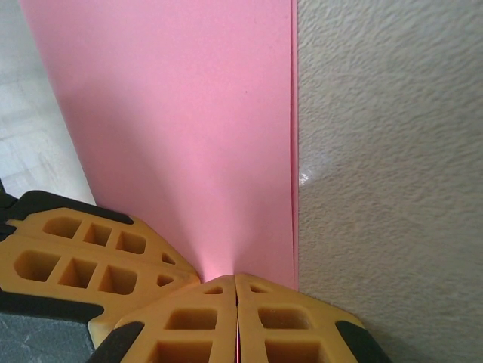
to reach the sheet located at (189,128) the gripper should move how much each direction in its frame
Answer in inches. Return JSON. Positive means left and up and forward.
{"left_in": 0.5, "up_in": 1.9, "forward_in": 0.2}
